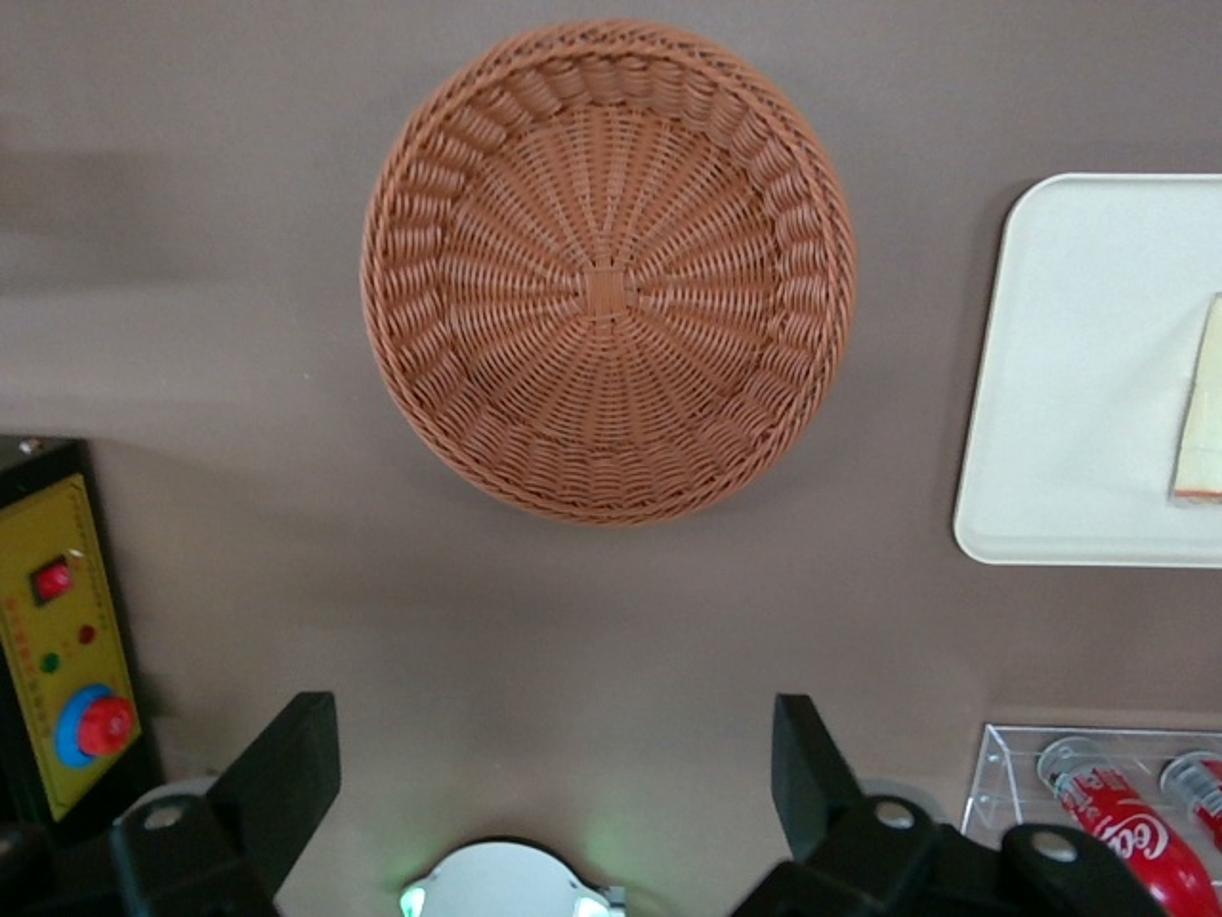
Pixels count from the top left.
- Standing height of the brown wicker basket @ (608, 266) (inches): 2.4
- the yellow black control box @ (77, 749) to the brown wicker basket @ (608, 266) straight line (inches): 20.3
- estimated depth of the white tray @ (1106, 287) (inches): 18.9
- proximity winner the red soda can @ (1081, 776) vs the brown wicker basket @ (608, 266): brown wicker basket
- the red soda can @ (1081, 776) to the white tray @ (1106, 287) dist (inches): 14.5
